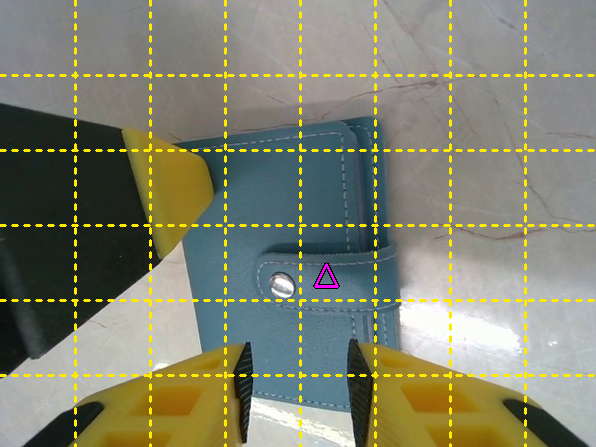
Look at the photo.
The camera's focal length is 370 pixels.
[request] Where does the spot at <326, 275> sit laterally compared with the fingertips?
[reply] 9 millimeters right
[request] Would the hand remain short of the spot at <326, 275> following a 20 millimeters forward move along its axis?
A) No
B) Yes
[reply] B
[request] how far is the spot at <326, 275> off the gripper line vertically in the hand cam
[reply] 5 millimeters up
